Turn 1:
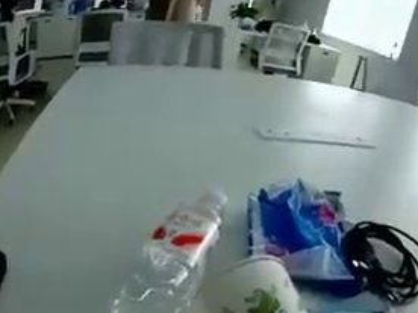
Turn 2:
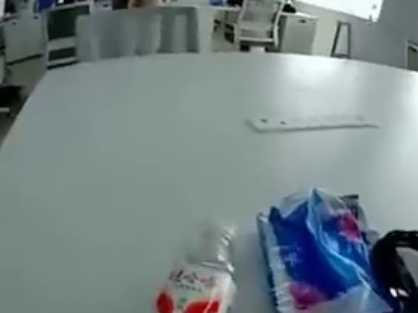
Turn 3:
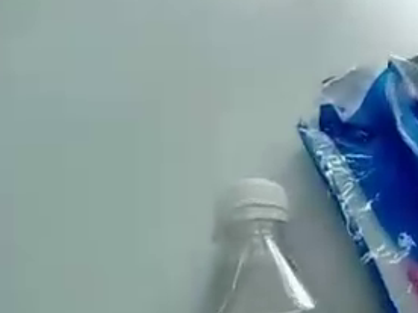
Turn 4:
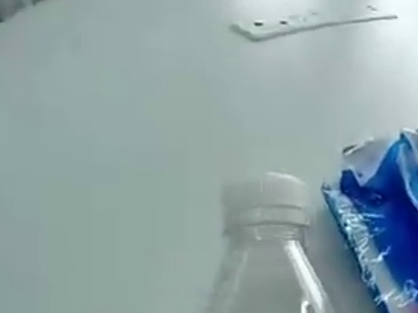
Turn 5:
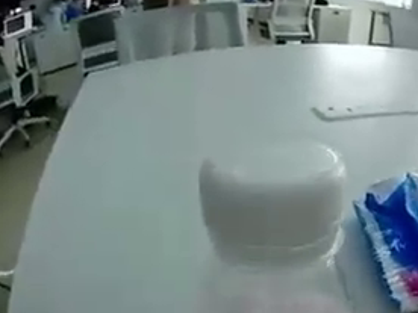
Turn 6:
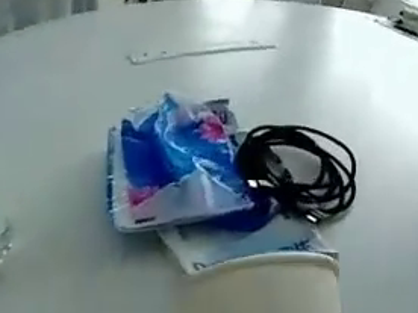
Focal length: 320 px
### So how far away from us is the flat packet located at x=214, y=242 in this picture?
21 centimetres.

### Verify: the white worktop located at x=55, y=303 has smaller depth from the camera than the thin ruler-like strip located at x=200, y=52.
Yes.

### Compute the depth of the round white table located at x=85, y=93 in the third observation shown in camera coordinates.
23 centimetres.

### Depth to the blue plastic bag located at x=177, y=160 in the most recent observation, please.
22 centimetres.

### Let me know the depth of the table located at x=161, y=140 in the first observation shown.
54 centimetres.

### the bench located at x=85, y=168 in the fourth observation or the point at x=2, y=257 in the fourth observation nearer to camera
The point at x=2, y=257 in the fourth observation.

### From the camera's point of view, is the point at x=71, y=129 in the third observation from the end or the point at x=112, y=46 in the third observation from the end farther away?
The point at x=112, y=46 in the third observation from the end.

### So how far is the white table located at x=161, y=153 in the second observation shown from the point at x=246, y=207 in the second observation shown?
16 centimetres.

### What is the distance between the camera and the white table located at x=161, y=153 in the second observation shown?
46 centimetres.

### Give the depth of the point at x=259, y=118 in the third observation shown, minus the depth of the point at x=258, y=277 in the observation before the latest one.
13 centimetres.

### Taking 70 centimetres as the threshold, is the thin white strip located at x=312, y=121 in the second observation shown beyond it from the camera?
No.

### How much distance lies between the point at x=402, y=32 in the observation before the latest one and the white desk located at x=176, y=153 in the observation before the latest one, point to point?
150 centimetres.

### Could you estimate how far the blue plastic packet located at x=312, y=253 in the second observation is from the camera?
25 centimetres.

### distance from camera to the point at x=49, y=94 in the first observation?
312 centimetres.

